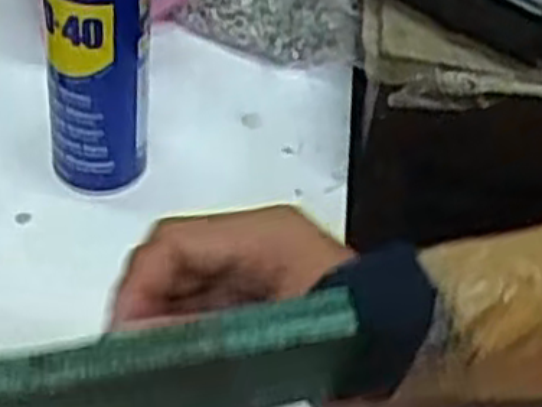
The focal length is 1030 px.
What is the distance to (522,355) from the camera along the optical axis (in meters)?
0.19

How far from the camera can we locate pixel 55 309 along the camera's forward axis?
0.51 metres

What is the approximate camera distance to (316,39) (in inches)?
25.12

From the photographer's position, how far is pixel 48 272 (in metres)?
0.53

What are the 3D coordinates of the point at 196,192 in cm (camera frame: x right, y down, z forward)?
(-4.1, -0.6, 57.2)

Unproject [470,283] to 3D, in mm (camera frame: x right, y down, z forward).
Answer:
(35, 14, 193)

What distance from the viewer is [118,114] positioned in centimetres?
51.2

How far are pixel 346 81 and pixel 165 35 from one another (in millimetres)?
115

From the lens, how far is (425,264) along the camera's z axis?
198mm

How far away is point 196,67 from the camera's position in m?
0.63

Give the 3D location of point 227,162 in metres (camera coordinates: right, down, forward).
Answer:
(-0.025, -0.023, 0.579)

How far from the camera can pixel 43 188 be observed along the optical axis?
552 millimetres

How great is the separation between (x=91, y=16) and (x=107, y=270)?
0.463ft

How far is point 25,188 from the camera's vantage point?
1.801 feet
